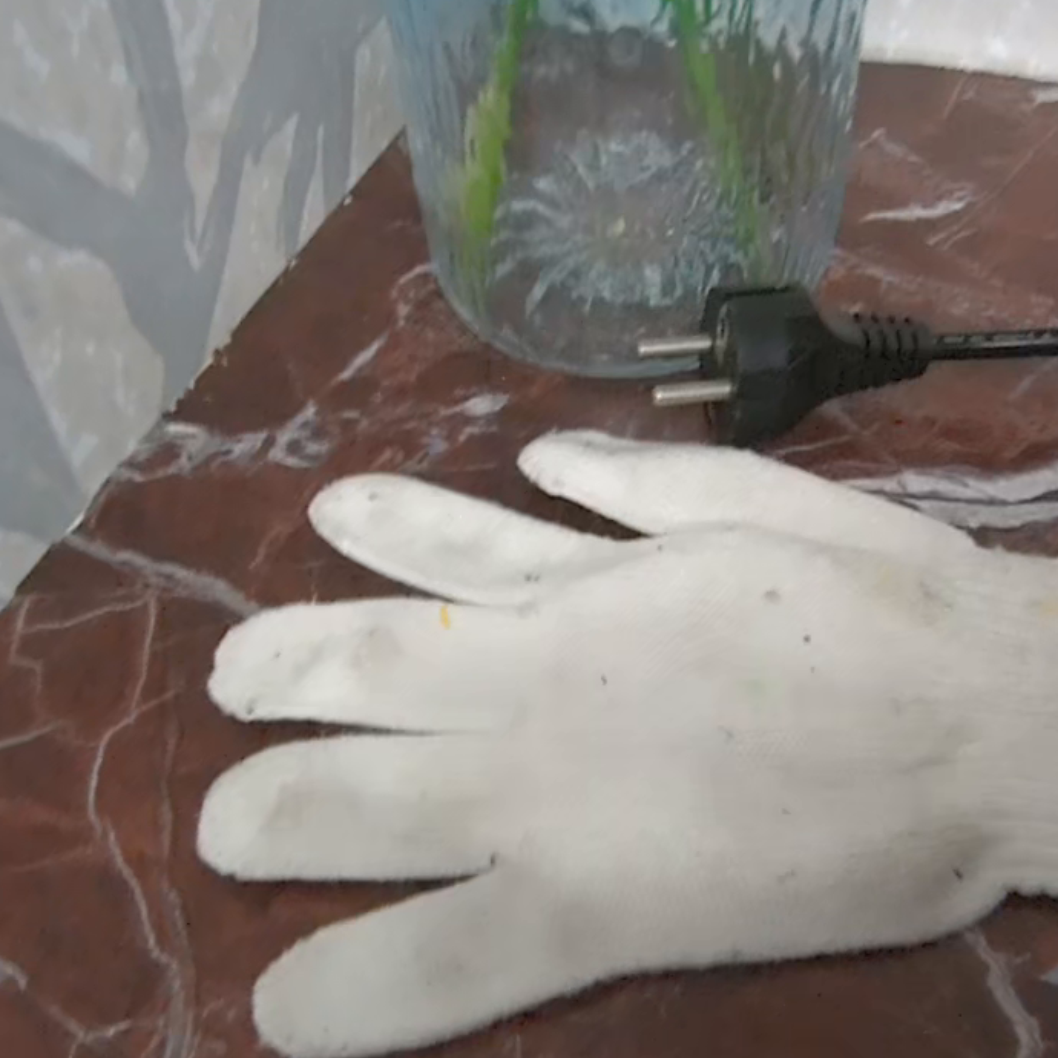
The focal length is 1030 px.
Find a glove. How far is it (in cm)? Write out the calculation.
Position in the image: (693, 735)
Edges: (674, 443), (762, 962)
Span in the image = sqrt((762 - 674)^2 + (962 - 443)^2) = 526 px
True span ≈ 11.4 cm
Depth = focal length * true span / span in the image = 1030 * 11.4 / 526 = 22.3 cm
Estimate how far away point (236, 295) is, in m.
0.384
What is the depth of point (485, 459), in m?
0.275
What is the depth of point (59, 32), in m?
0.292
